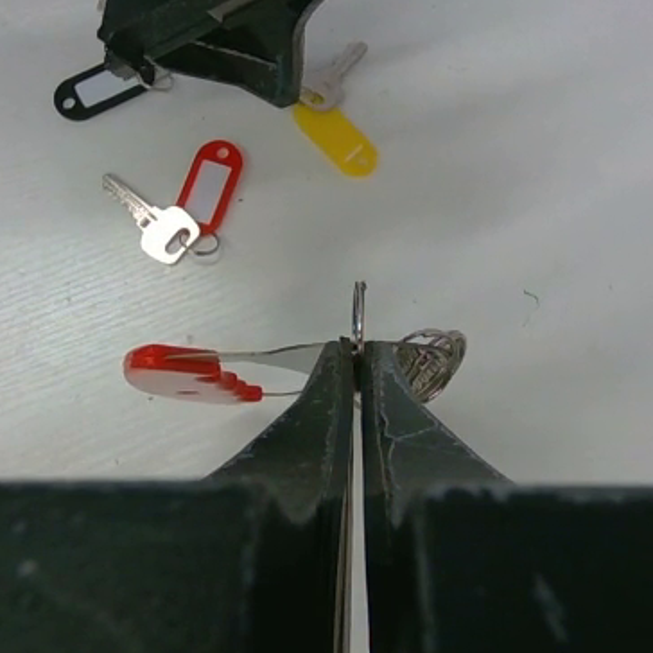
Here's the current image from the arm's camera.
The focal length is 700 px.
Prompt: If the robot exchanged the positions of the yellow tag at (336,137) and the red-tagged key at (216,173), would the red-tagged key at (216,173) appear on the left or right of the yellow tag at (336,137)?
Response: right

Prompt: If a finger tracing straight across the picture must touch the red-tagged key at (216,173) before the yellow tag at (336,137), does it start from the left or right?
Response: left

